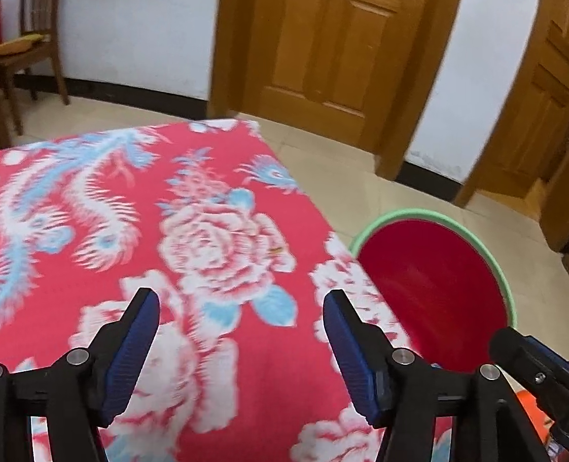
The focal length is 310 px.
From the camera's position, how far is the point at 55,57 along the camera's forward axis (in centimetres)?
117.5

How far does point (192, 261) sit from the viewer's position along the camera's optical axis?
25.4cm

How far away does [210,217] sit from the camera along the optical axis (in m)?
0.294

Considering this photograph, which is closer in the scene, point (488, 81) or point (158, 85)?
point (488, 81)

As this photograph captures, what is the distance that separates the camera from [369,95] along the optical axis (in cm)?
142.1

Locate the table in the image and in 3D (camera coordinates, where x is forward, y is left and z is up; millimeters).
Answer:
(59, 272), at (210, 185, -38)

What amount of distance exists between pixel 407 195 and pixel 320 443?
4.605 ft

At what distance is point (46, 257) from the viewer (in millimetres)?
214

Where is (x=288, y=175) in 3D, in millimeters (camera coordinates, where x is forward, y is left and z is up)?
(371, -6, 66)

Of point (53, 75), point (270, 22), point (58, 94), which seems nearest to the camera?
point (270, 22)

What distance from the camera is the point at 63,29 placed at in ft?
3.866

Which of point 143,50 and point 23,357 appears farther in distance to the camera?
point 143,50

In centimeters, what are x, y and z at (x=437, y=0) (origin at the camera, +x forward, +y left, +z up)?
(90.3, -66.4, 90.4)

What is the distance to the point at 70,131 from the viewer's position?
1254mm

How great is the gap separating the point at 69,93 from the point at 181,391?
205.4 centimetres

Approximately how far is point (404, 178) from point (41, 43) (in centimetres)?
204.2

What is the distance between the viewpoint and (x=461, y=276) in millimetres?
411

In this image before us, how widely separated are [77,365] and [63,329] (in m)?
0.165
